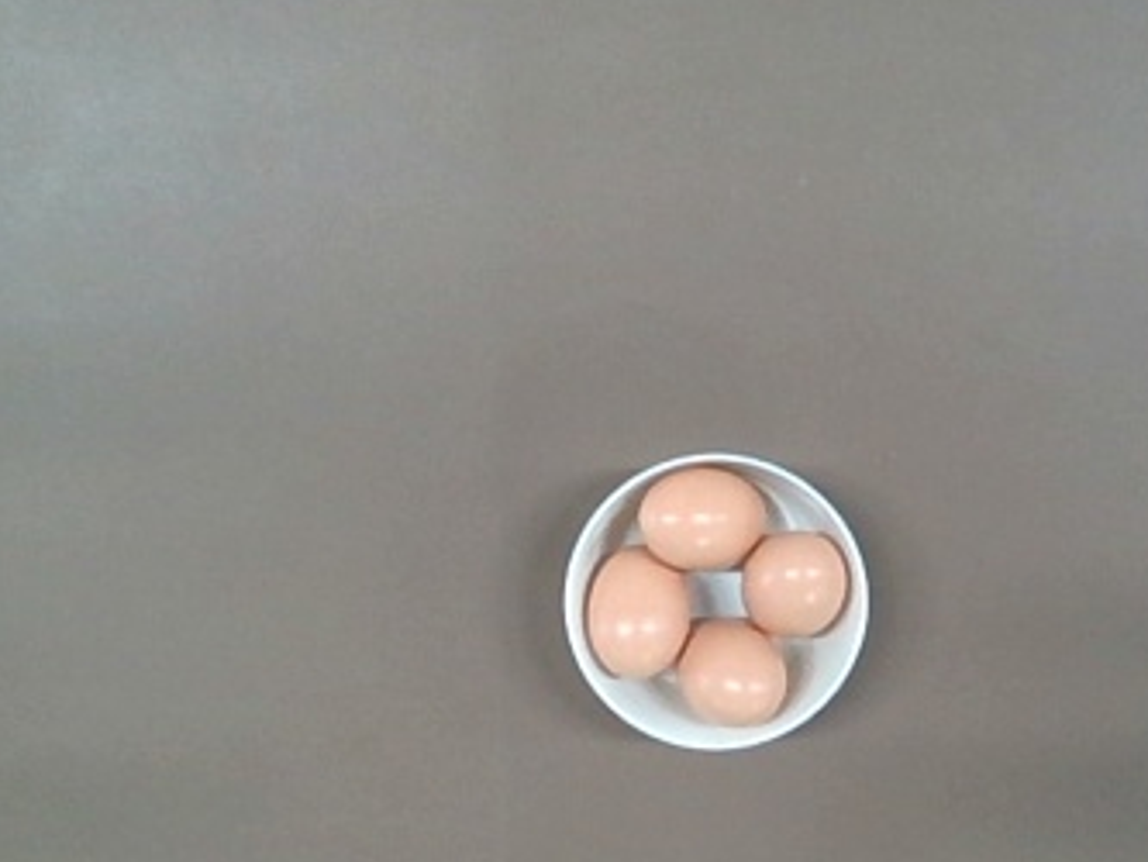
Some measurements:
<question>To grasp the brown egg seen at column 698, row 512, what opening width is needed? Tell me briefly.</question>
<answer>Around 4.9 centimetres across.</answer>
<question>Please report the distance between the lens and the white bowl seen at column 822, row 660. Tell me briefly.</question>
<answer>Depth: 53.8 centimetres.</answer>
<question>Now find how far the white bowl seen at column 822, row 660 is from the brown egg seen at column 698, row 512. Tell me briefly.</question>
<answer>About 8.1 centimetres.</answer>
